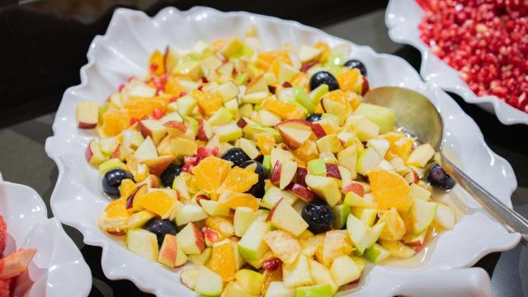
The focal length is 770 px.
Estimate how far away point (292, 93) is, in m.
0.614
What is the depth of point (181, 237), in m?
0.527
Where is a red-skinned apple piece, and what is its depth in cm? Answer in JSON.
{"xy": [294, 132], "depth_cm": 56.8}
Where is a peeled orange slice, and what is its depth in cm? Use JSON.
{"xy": [389, 190], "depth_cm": 53.2}
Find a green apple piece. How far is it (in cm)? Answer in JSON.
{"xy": [378, 115], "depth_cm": 59.9}
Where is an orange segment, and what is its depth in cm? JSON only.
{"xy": [238, 200], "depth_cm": 52.8}
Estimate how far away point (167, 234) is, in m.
0.527
